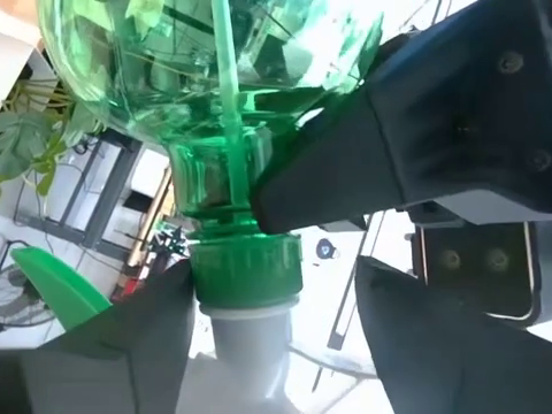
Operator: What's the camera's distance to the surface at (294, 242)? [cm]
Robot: 9.6
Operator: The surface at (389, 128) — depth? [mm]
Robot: 85
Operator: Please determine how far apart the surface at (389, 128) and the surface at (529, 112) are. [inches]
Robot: 1.3
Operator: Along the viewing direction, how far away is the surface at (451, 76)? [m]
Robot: 0.093
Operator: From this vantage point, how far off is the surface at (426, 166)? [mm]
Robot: 91
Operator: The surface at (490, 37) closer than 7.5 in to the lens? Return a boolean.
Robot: true
